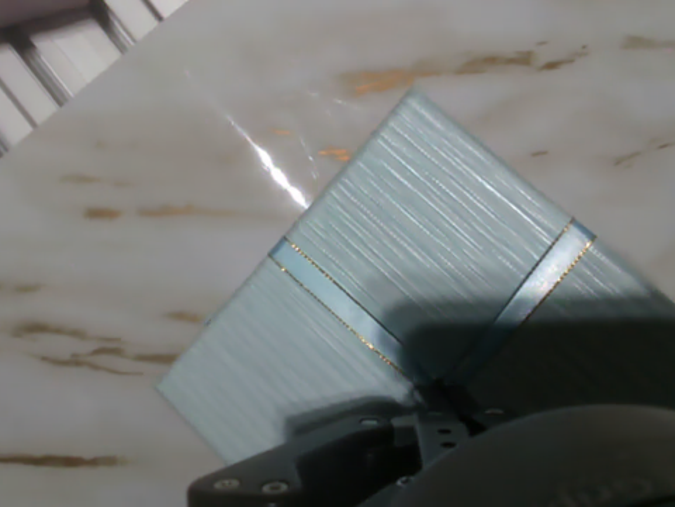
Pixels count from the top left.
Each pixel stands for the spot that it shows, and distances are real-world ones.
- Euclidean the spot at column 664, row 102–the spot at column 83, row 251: 325mm
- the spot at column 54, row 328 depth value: 351mm
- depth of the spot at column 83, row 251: 350mm
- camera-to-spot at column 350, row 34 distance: 344mm
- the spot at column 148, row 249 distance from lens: 349mm
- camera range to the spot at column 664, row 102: 345mm
